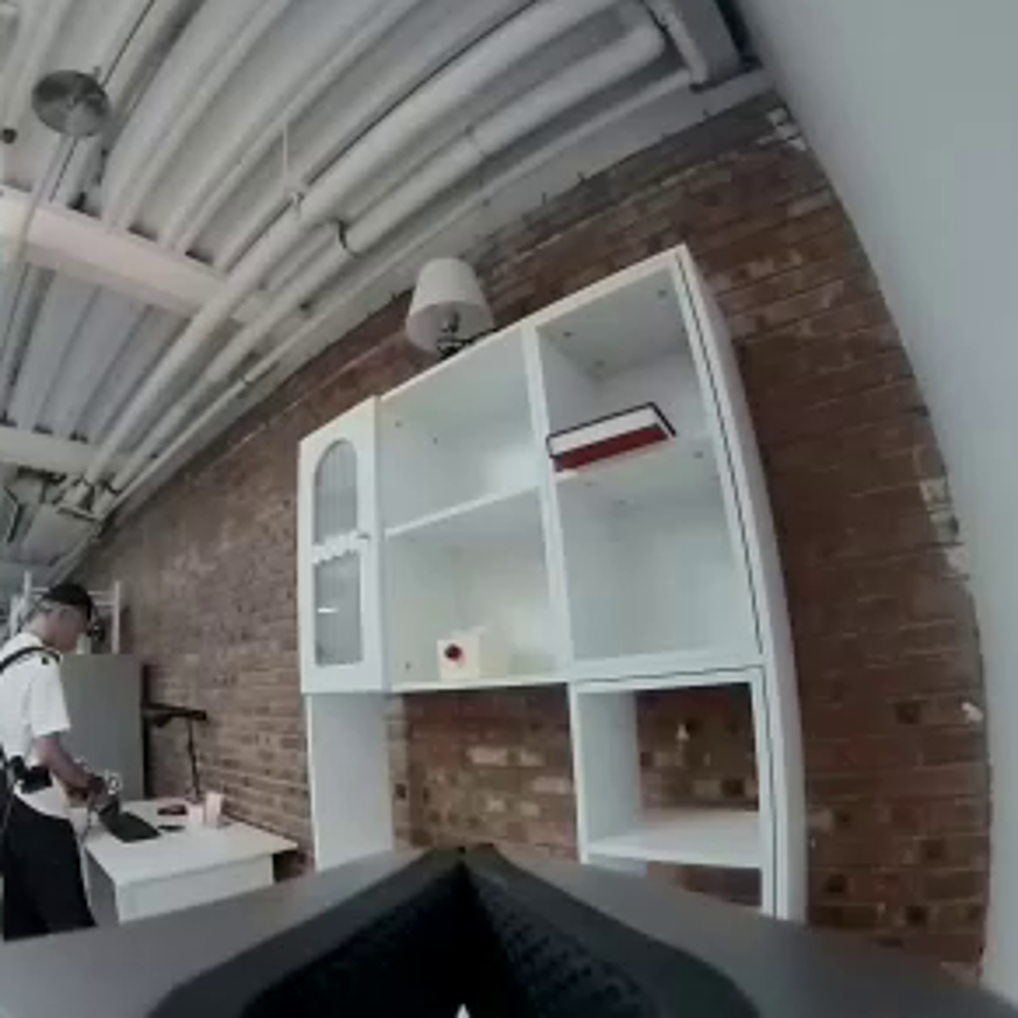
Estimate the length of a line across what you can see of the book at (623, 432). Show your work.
Physical size ≈ 17.7 cm
Edges: (550, 457), (666, 418)
Apparent size = √((666 - 550)² + (457 - 418)²) = 122 px
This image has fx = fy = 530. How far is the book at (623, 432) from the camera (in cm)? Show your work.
Distance from the camera = focal length × physical size / apparent size = 530 × 17.7 / 122 = 76.9 cm
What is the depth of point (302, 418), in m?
1.992
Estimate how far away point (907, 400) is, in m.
0.727
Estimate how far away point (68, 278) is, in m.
1.749
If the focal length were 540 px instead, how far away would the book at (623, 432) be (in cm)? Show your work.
Distance from the camera = focal length × physical size / apparent size = 540 × 17.7 / 122 = 78.3 cm
